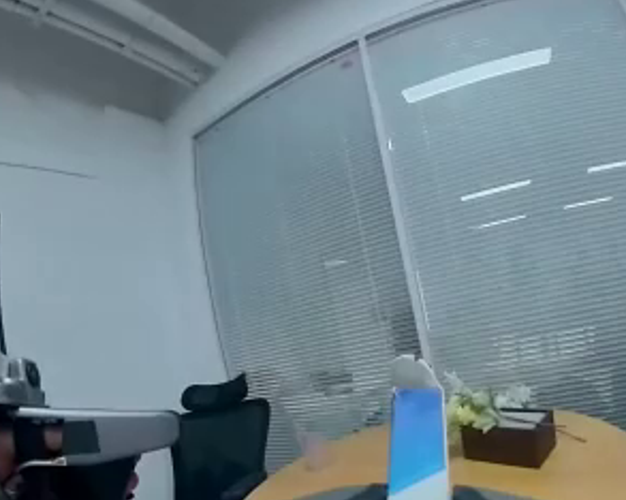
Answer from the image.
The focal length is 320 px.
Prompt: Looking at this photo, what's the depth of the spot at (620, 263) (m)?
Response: around 0.7 metres

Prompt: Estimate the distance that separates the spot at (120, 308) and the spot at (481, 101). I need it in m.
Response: around 1.8 metres

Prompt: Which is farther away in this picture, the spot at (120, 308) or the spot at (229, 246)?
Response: the spot at (229, 246)

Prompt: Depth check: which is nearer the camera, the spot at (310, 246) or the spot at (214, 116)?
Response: the spot at (310, 246)

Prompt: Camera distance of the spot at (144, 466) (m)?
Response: around 1.2 metres

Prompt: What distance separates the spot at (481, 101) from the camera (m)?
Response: around 1.1 metres

